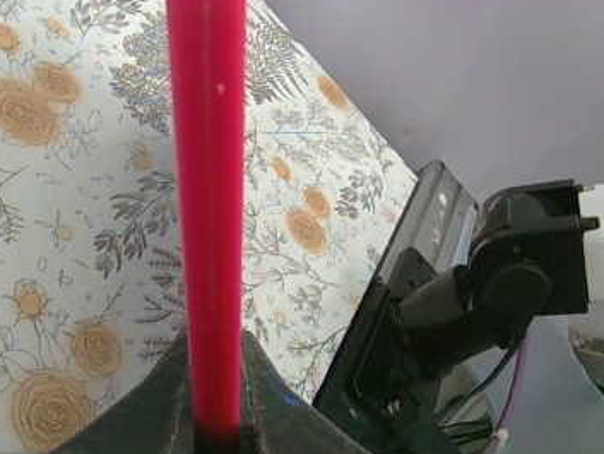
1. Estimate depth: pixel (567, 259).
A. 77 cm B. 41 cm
B
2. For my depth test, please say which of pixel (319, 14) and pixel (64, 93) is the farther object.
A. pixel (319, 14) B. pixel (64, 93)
A
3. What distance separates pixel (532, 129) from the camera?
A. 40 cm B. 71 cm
B
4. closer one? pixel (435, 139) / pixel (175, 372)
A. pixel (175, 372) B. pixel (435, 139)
A
